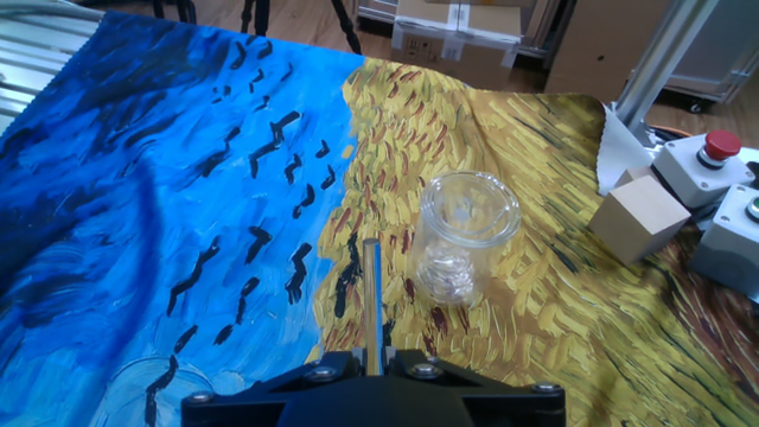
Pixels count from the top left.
**From this photo, how wide is the wooden block at 637,220? Round it. Tell me briefly.**
I'd say 8 centimetres.

**need distance the red button box at 702,160 to the wooden block at 637,220
Round it. Tell me briefly.**
About 11 centimetres, straight-line.

**Report the depth value at the red button box at 702,160. Round it. Tell me briefly.**
56 centimetres from the camera.

